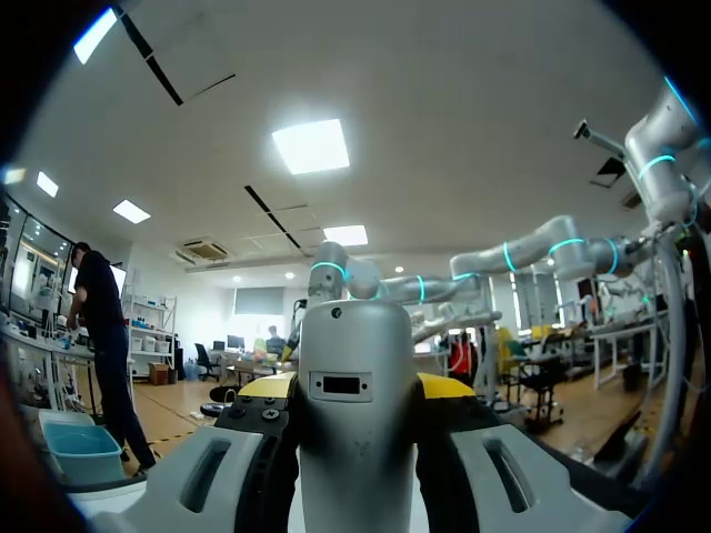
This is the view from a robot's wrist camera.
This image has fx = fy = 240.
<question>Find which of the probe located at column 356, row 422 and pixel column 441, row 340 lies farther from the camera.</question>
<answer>pixel column 441, row 340</answer>
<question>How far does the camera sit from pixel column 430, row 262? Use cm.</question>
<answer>about 451.9 centimeters</answer>
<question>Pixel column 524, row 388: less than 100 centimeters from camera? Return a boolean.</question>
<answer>false</answer>
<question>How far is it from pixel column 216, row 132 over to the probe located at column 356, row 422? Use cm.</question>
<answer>about 230.2 centimeters</answer>
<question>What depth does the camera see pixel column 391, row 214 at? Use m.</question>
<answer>about 3.074 meters</answer>
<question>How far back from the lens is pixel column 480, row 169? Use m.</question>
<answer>about 2.121 meters</answer>
